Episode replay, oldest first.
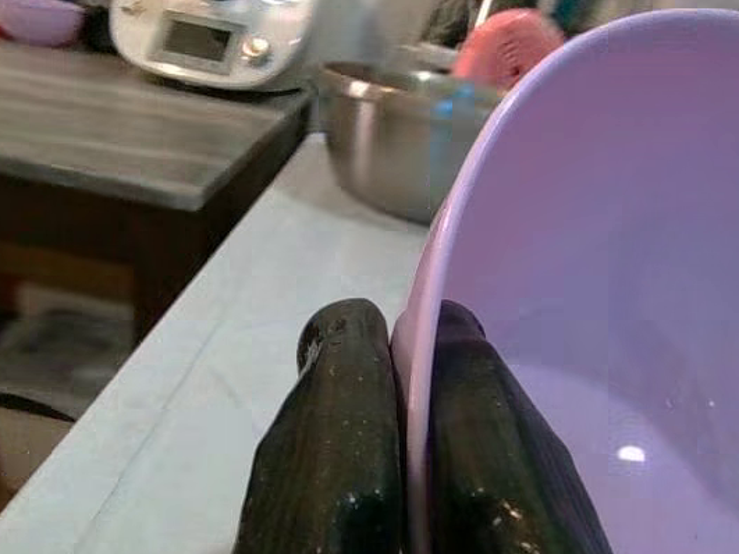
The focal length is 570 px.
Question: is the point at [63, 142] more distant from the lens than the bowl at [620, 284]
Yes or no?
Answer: yes

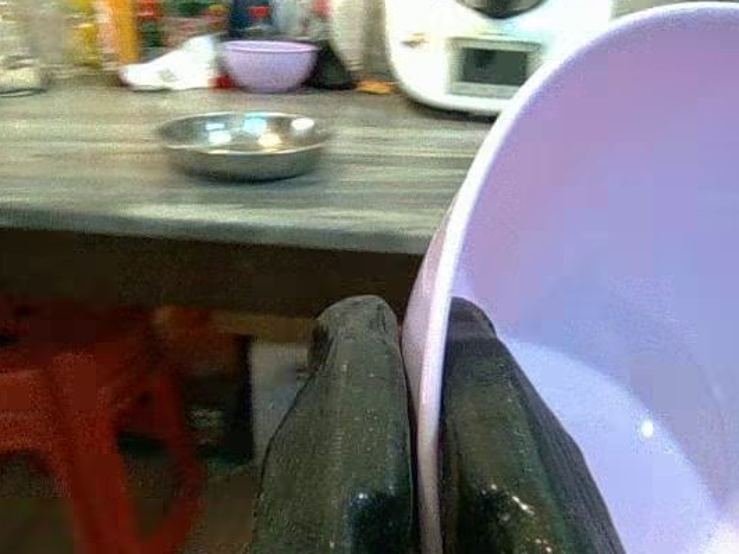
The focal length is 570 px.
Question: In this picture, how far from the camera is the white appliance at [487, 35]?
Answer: around 0.757 metres

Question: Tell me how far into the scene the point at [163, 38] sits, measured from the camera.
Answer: around 0.868 metres

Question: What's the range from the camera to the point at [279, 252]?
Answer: around 0.413 metres

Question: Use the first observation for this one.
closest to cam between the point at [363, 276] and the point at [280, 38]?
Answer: the point at [363, 276]

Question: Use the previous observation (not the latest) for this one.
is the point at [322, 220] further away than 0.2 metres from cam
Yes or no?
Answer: yes

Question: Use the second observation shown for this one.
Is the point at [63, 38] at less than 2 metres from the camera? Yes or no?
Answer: yes

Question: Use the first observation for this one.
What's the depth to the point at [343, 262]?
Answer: around 0.384 metres

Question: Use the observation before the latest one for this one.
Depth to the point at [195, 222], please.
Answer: around 0.458 metres

